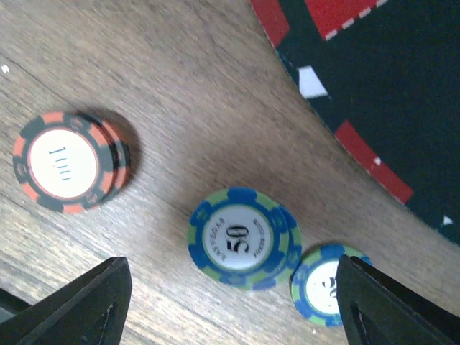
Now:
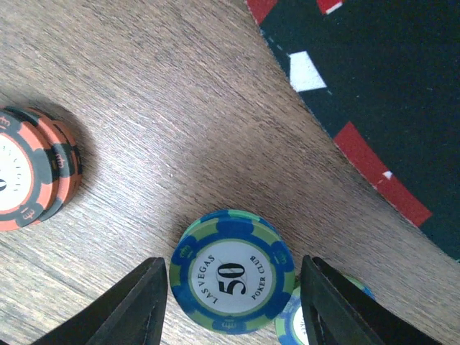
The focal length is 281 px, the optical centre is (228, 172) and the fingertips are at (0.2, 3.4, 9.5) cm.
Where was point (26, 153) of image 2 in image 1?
[94, 148]
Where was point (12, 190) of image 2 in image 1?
[81, 179]
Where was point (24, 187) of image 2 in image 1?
[91, 176]
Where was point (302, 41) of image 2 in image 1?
[308, 59]
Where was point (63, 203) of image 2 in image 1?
[118, 190]
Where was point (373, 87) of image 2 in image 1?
[365, 92]
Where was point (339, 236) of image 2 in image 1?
[341, 213]
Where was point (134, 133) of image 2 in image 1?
[175, 133]
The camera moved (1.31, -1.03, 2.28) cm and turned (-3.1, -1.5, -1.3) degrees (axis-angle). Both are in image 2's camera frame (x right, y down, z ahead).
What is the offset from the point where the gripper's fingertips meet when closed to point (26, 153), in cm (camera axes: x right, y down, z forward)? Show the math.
In image 1: (94, 148)
Lens distortion: small
Corrected for the turn = (94, 148) rotated by (3.1, 1.5, 1.3) degrees = (103, 130)
Parallax in x = 103 − 26 = 77 px
Pixels from centre = 103 − 228 = -125 px
Depth = (focal length × move right − pixels from centre × move ahead) ÷ parallax = (281 × 1.31 − (-125) × 2.28) ÷ 77 = (368.11 − (-285)) ÷ 77 = 653.11 ÷ 77 = 8.5 cm
Right of the camera = (x − centre x) × depth ÷ focal length = (26 − 228) × 8.5 ÷ 281 = -6.1 cm
Down from the camera = (y − centre y) × depth ÷ focal length = (153 − 172) × 8.5 ÷ 281 = -0.6 cm
Offset = (right, down, depth) − fingertips = (-6.1, -0.6, 8.5) − (0.2, 3.4, 9.5) = (-6.3, -4.0, -1.0) cm
Between the fingers? no
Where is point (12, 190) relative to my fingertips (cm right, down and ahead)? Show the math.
In image 1: (81, 179)
Lens distortion: small
Corrected for the turn = (81, 179) rotated by (3.1, 1.5, 1.3) degrees = (90, 161)
Parallax in x = 90 − 12 = 78 px
Pixels from centre = 90 − 228 = -138 px
Depth = (focal length × move right − pixels from centre × move ahead) ÷ parallax = (281 × 1.31 − (-138) × 2.28) ÷ 78 = (368.11 − (-314.64)) ÷ 78 = 682.75 ÷ 78 = 8.8 cm
Right of the camera = (x − centre x) × depth ÷ focal length = (12 − 228) × 8.8 ÷ 281 = -6.8 cm
Down from the camera = (y − centre y) × depth ÷ focal length = (190 − 172) × 8.8 ÷ 281 = 0.6 cm
Offset = (right, down, depth) − fingertips = (-6.8, 0.6, 8.8) − (0.2, 3.4, 9.5) = (-7.0, -2.8, -0.7) cm
Between the fingers? no
